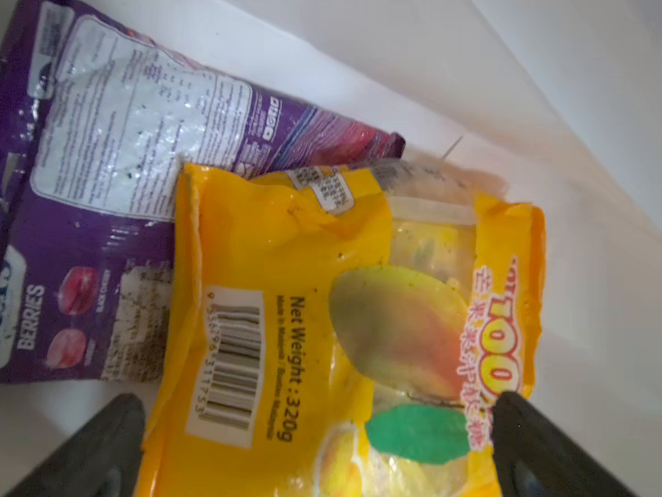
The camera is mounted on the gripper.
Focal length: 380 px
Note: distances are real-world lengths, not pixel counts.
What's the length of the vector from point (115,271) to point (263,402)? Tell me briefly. Straight-line distance, point (115,271) to point (263,402): 72 mm.
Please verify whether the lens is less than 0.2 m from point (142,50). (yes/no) Yes
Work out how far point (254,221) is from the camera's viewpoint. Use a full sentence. The estimated depth of point (254,221) from the camera is 137 mm.
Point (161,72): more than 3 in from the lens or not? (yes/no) Yes
